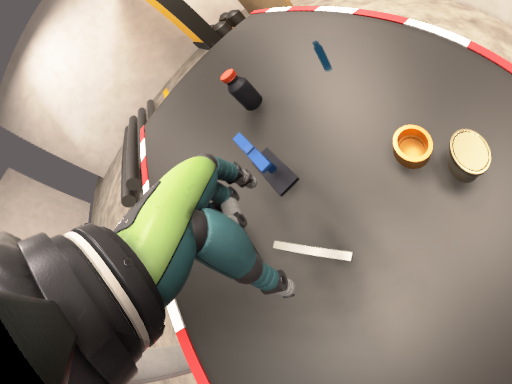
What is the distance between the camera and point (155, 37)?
3.687 metres

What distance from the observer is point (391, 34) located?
1.317 ft

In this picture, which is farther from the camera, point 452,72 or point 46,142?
point 46,142

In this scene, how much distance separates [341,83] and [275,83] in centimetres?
22.6

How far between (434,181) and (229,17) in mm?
4247

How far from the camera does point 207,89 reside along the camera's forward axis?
87.0cm

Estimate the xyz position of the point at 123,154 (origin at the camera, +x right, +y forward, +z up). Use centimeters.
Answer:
(-269.1, 354.3, 76.2)

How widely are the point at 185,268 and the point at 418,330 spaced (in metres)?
0.366

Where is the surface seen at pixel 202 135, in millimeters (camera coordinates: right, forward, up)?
(-198, 726, 209)

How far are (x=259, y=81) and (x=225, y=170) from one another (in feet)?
2.037

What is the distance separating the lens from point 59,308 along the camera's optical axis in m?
0.027

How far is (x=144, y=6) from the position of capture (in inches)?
116.76

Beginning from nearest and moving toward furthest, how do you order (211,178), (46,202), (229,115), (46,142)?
(211,178) → (229,115) → (46,142) → (46,202)

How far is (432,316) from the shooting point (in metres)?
0.197

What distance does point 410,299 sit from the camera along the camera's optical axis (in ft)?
0.762

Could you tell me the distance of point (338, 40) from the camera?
20.20 inches

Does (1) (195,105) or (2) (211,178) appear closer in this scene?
(2) (211,178)

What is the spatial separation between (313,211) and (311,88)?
1.131 feet

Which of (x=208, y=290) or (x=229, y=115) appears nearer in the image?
(x=208, y=290)

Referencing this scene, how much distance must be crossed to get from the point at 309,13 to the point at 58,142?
6740 mm

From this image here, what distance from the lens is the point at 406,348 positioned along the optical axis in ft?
0.654

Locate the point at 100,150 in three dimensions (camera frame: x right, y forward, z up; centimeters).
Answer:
(-461.9, 482.3, 123.3)

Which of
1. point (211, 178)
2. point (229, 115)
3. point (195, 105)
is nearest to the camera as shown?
point (211, 178)
